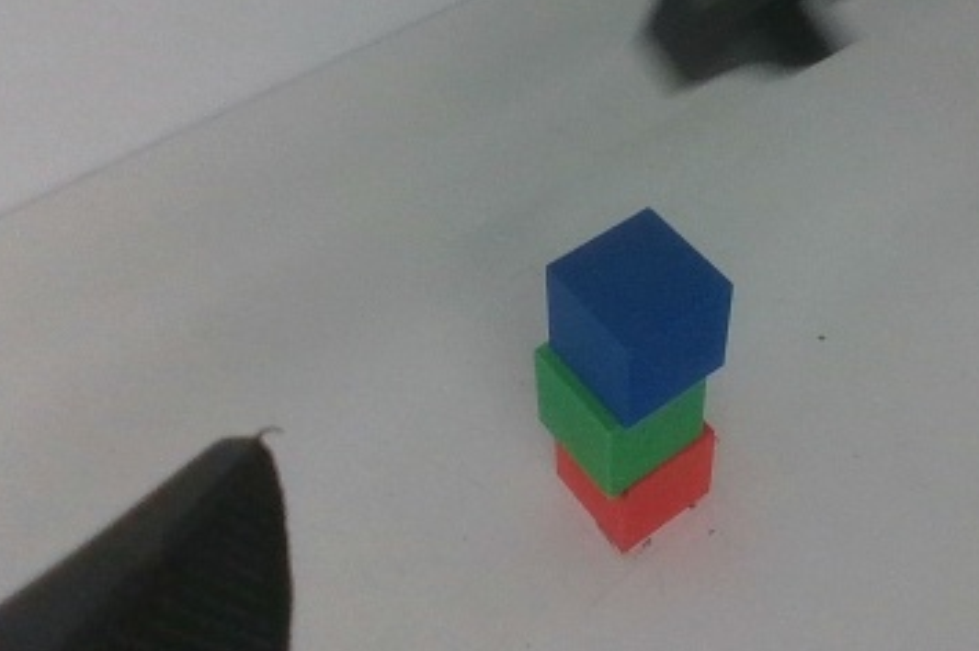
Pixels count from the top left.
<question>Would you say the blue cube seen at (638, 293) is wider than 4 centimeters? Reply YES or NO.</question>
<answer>YES</answer>
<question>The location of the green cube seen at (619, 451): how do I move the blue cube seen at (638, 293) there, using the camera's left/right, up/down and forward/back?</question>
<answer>Left: 0.7 centimeters, down: 6.4 centimeters, forward: 3.0 centimeters</answer>
